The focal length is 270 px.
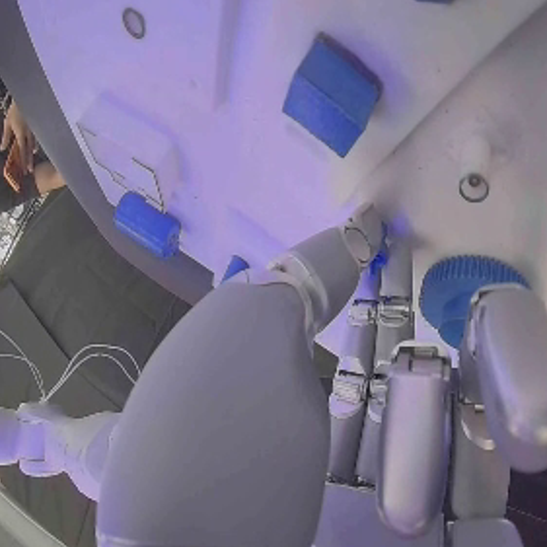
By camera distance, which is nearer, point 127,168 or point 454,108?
point 454,108

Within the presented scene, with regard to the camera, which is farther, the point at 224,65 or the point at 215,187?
the point at 215,187

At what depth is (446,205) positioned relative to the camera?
87 mm

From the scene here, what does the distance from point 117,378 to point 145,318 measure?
0.285m

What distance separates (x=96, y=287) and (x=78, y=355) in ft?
1.028

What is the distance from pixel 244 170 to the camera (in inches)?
5.55

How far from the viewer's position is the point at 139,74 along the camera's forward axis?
0.371 feet

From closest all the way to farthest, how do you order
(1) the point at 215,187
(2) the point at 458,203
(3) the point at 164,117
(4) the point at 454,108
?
1. (4) the point at 454,108
2. (2) the point at 458,203
3. (3) the point at 164,117
4. (1) the point at 215,187

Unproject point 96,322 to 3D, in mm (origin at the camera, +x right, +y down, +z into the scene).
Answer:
(-908, 163, 1183)

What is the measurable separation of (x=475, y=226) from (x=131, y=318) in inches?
56.48

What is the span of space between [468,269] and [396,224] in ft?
0.118

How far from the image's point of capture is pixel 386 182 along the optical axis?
3.87 inches

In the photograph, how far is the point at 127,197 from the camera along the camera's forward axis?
0.241 m

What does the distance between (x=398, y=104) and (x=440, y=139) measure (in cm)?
1.9

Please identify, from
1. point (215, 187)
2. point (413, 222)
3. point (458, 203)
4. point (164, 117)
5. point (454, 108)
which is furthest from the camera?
point (215, 187)

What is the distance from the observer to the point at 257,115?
105 mm

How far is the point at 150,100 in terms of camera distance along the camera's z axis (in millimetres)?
126

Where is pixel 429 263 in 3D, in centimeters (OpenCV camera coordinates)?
(7.5, -0.6, 11.4)

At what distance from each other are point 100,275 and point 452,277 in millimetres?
1564

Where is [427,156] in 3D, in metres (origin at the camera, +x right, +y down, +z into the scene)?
(0.052, -0.035, 0.080)

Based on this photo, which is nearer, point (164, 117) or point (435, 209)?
point (435, 209)

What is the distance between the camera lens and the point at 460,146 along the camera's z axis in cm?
6.9

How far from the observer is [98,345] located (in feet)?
3.684
